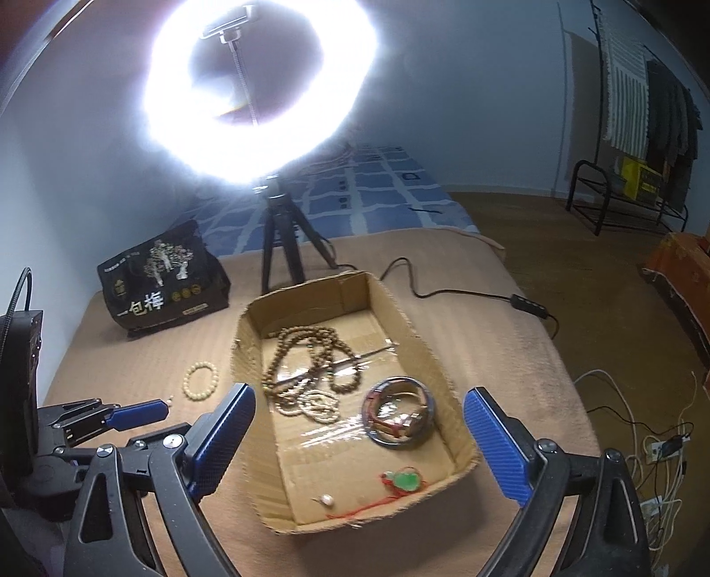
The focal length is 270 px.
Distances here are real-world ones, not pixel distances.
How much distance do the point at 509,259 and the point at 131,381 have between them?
1.257m

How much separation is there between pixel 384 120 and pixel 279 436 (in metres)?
1.562

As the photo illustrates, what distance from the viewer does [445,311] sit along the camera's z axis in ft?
1.188

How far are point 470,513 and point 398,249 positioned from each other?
42.4 cm

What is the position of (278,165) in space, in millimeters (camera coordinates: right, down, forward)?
(-90, -163, 273)

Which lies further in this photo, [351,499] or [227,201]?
[227,201]

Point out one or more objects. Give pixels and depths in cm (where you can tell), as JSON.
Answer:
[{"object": "pale bead coil", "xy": [317, 405], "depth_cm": 27.0}, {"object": "glaring ring light", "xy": [262, 89]}, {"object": "long brown bead strand", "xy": [306, 354]}, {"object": "grey bangle", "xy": [396, 414]}]

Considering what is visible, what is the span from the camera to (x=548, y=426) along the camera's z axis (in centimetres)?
22.0

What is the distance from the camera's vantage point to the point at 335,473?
0.710ft

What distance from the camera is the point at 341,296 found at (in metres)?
0.354

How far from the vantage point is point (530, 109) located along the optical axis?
1.094 metres

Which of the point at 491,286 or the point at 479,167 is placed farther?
the point at 479,167

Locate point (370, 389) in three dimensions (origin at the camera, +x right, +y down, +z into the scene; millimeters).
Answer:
(14, 87, 283)

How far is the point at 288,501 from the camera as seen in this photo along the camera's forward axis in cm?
19.5

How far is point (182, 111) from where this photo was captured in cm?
21.0

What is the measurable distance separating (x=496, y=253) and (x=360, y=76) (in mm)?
409

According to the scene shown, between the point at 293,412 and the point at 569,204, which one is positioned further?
the point at 569,204

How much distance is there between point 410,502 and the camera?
0.481 ft
